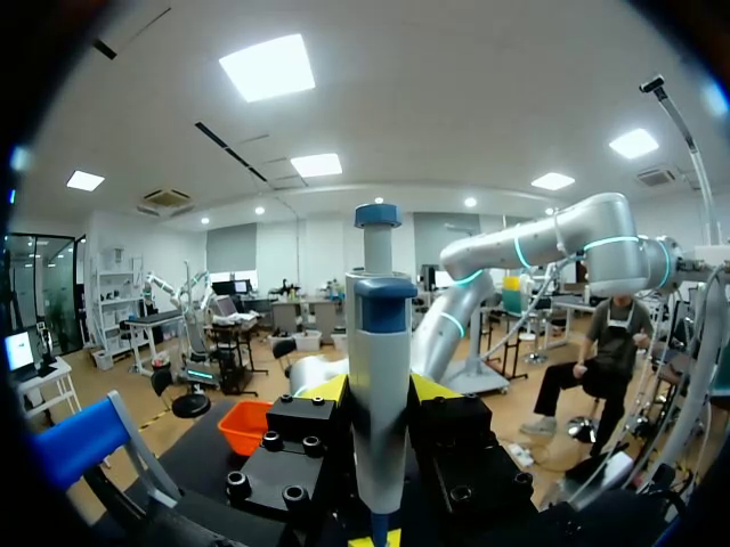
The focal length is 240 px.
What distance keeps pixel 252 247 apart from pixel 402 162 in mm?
4094

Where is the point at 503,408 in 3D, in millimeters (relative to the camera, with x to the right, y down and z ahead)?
(1090, 1064, 1684)

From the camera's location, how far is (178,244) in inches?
166.01

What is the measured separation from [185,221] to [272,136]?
3.610 m

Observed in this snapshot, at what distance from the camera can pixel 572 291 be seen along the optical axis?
3965 mm

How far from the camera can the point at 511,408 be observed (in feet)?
5.415

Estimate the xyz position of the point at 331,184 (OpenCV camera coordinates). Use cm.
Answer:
(-72.4, -161.5, 358.7)

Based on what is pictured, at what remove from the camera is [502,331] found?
4.188 metres

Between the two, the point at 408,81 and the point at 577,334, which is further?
the point at 577,334

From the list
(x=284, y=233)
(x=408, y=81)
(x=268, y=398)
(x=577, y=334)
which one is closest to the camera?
(x=408, y=81)

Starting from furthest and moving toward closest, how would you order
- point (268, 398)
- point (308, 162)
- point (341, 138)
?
point (308, 162), point (341, 138), point (268, 398)

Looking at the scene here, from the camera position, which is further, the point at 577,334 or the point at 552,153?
the point at 577,334

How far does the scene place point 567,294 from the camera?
11.155ft

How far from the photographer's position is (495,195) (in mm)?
3884

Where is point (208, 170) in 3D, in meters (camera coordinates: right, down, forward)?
(-2.184, -1.490, 2.314)

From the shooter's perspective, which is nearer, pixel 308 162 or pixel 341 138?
pixel 341 138

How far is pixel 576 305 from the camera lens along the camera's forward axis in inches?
84.38

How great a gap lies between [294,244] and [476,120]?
447.4cm

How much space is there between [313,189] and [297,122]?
1776 mm

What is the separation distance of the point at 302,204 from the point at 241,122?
2651mm

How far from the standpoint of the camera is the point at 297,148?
7.725 ft

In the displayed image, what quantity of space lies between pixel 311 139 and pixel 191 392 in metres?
3.053

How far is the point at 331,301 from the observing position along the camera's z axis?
375.1cm
